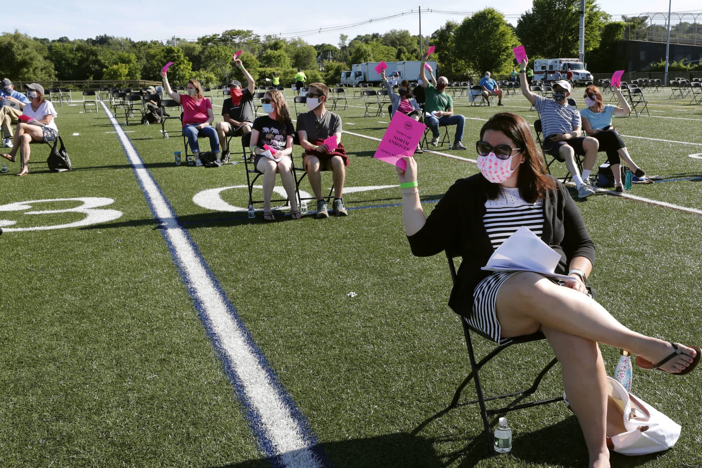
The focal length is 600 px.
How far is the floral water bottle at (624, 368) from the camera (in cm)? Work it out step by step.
Edges: (628, 351), (625, 389)
Real span ≈ 17.5 cm
Apparent span = sqrt((628 - 625)^2 + (389 - 351)^2) = 38 px
Distance from the camera = focal length * real span / apparent span = 600 * 17.5 / 38 = 276.3 cm
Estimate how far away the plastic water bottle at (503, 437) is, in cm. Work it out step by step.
Edges: (502, 417), (502, 453)
Real span ≈ 16.1 cm
Apparent span = 453 - 417 = 36 px
Distance from the camera = focal length * real span / apparent span = 600 * 16.1 / 36 = 268.3 cm
